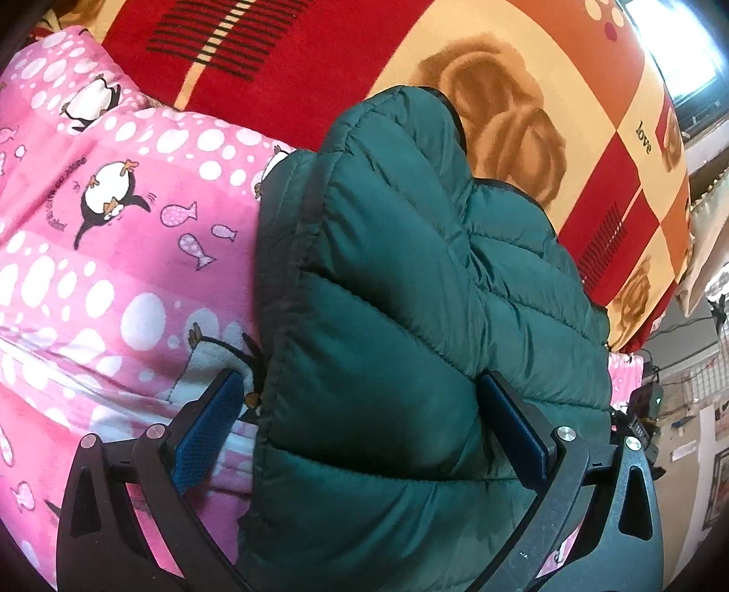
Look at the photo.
Operator: Between the spot at pixel (281, 75) and the spot at pixel (254, 340), which is further from where the shot was taken?
Robot: The spot at pixel (281, 75).
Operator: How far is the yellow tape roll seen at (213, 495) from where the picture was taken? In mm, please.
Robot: Not in the image.
Operator: Can the camera see the folded dark-green quilted puffer jacket right now? Answer yes or no.
Robot: Yes.
Operator: Give the depth of the spot at pixel (241, 273) relative to the camera. In mm, please.
Robot: Roughly 120 mm.
